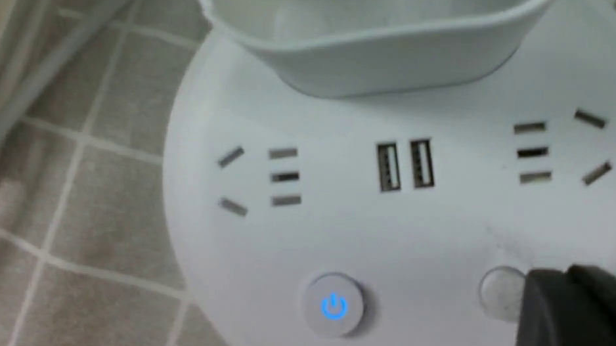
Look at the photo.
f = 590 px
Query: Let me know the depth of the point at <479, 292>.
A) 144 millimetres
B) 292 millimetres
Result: A)
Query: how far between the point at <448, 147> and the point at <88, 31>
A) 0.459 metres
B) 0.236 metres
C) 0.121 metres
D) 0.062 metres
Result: C)
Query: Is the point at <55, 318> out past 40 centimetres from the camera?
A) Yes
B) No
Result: B)
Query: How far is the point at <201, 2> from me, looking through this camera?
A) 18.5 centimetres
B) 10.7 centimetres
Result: B)
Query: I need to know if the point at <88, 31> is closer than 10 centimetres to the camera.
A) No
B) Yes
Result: A)
